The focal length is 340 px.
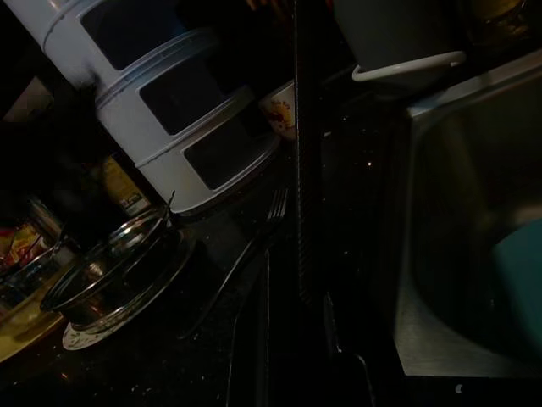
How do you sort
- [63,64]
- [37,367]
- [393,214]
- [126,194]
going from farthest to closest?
[126,194], [63,64], [37,367], [393,214]

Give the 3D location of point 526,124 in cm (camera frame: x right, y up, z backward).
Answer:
(28.5, 8.0, -38.9)

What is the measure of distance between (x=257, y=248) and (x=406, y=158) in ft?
0.611

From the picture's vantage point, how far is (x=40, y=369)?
37.1 centimetres

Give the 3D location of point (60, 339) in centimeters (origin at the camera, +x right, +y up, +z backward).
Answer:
(-25.2, -17.1, -40.5)

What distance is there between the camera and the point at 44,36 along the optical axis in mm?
467

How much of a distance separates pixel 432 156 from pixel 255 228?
22.2 centimetres

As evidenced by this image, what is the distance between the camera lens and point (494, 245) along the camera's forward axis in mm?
388

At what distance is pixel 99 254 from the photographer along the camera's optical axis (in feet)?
1.467

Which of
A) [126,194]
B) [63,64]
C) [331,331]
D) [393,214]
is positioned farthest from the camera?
[126,194]

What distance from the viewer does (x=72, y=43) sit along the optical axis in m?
0.456

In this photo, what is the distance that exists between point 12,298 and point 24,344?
0.062m

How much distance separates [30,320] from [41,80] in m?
0.591

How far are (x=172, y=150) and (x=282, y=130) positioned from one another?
18.8 centimetres

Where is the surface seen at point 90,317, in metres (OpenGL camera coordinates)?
(-0.191, -0.127, -0.357)

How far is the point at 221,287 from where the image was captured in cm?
31.1

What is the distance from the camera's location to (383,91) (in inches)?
18.53

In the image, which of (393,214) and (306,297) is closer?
(306,297)

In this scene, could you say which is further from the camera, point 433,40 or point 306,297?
point 433,40

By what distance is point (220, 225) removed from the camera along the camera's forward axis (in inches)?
17.60

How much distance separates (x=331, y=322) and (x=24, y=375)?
0.456m

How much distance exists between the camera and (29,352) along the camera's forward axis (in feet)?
1.396
